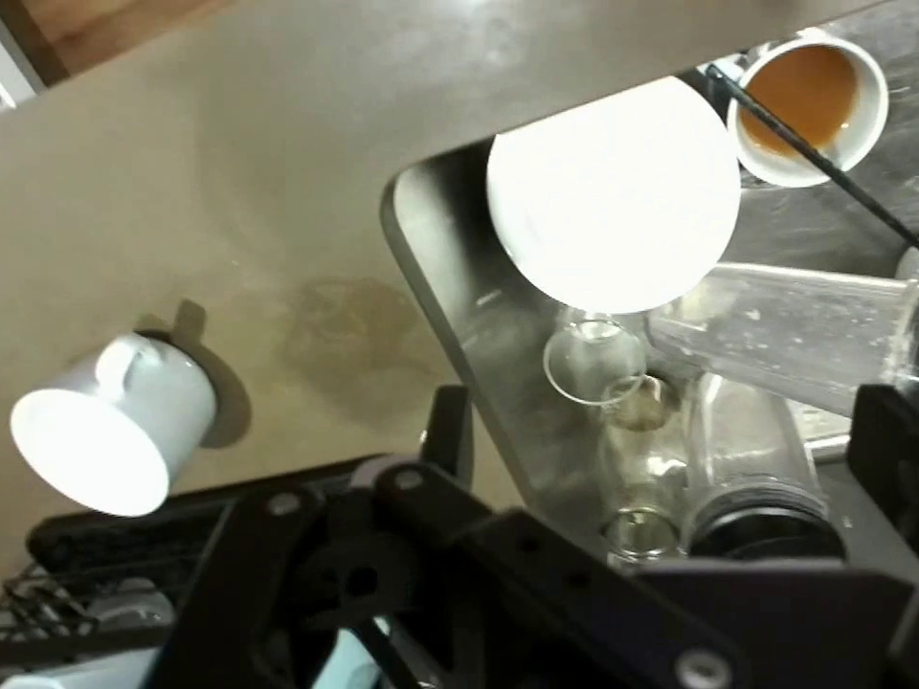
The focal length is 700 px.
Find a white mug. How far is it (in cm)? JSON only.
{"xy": [174, 391], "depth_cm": 41.1}
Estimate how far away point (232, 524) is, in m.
0.102
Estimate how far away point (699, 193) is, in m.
0.446
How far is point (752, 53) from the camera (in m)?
0.408
